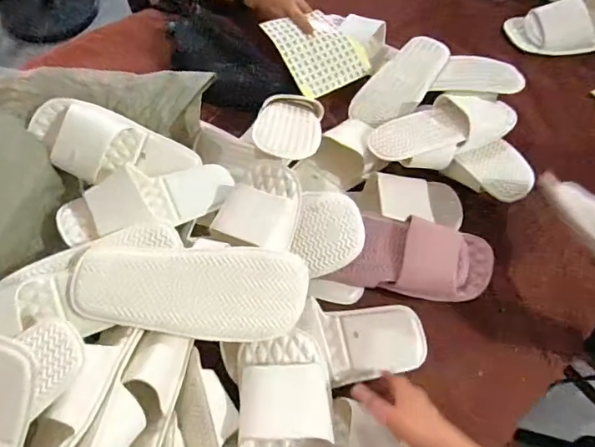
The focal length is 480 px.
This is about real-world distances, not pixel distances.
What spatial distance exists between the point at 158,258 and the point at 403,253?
324 mm

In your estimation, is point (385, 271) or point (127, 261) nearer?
point (127, 261)

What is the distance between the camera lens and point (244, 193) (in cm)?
63.4

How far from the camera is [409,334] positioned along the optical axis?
663mm

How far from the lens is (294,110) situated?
0.751 m

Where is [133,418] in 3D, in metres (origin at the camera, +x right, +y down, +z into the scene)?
(-0.181, 0.214, 0.527)

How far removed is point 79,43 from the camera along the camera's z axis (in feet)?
3.027

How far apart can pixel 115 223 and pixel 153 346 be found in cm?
15.9

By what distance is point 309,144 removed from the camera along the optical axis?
676 millimetres

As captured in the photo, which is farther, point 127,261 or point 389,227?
point 389,227

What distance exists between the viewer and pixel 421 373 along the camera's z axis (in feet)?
2.182

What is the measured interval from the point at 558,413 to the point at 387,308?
0.891 metres

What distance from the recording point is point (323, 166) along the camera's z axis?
2.615 feet

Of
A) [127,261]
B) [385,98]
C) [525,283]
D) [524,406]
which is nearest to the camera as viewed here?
[127,261]

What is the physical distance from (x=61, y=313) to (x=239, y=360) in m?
0.222

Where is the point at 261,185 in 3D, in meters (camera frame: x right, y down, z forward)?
(-0.049, -0.052, 0.649)

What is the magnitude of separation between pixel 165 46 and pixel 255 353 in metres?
0.647

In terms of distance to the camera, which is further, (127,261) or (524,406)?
(524,406)

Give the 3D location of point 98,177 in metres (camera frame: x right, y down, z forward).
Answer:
(-0.268, -0.062, 0.628)

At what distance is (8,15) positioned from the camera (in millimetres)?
1927

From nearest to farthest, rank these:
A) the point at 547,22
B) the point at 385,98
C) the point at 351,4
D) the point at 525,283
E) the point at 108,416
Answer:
the point at 108,416 → the point at 525,283 → the point at 385,98 → the point at 547,22 → the point at 351,4

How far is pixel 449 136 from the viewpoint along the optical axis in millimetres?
742

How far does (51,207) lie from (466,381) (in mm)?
601
